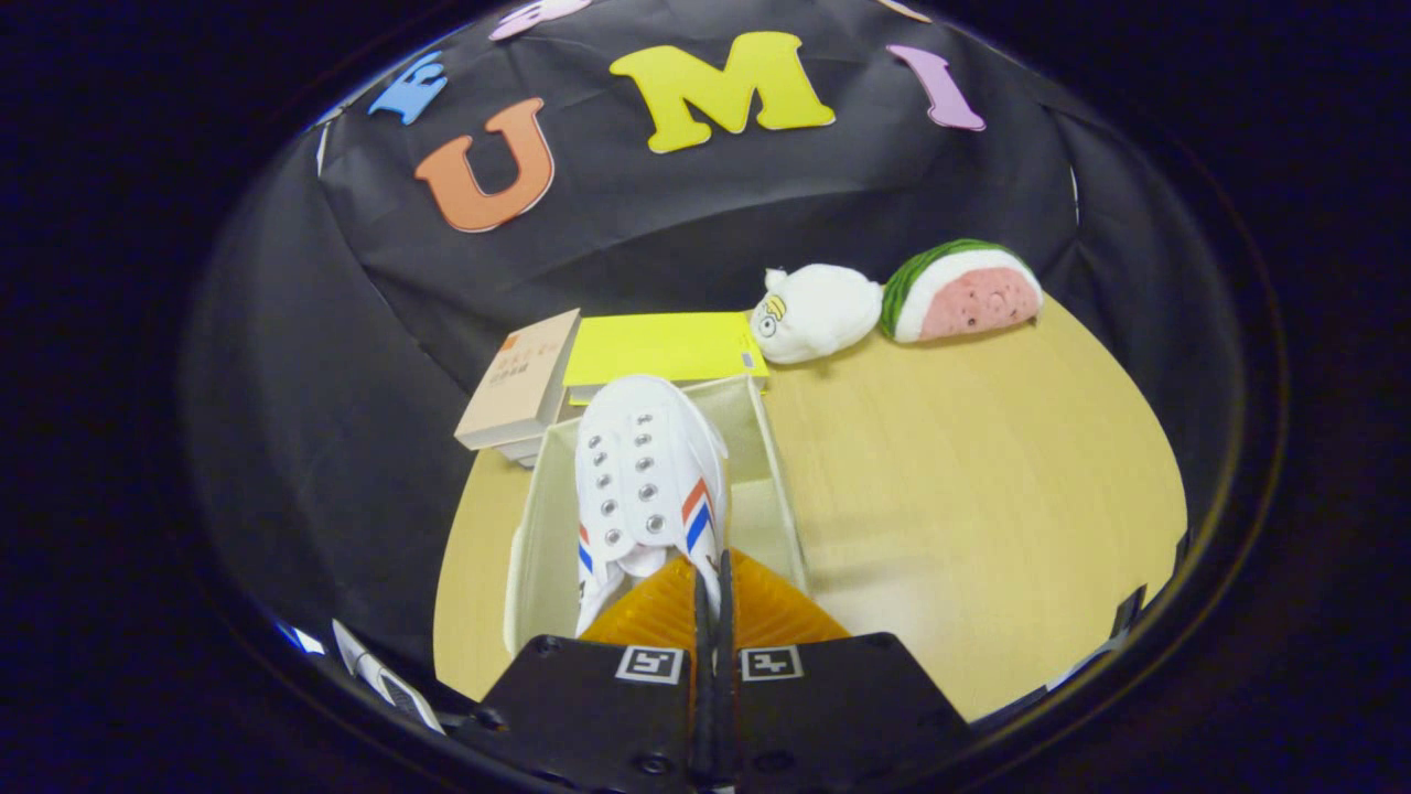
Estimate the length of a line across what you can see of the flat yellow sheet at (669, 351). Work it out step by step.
Physical size ≈ 25.2 cm
Opposite edges: (569, 364), (753, 341)
Size in the image = √((753 − 569)² + (364 − 341)²) = 185 px
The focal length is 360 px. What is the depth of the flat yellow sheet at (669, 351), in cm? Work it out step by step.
Distance from the camera = focal length × physical size ÷ size in the image = 360 × 25.2 ÷ 185 = 49.0 cm
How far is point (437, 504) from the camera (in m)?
0.579
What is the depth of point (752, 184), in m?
0.520
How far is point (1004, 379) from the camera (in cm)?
37.1
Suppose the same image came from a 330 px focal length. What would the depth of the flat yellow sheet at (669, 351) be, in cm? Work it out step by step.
Distance from the camera = focal length × physical size ÷ size in the image = 330 × 25.2 ÷ 185 = 45.0 cm
